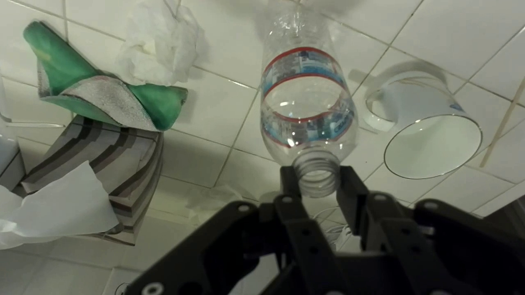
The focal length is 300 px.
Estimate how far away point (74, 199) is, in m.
0.29
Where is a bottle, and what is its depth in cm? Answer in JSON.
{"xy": [305, 131], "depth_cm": 18.1}
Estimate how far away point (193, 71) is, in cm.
36.5
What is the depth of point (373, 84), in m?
0.36
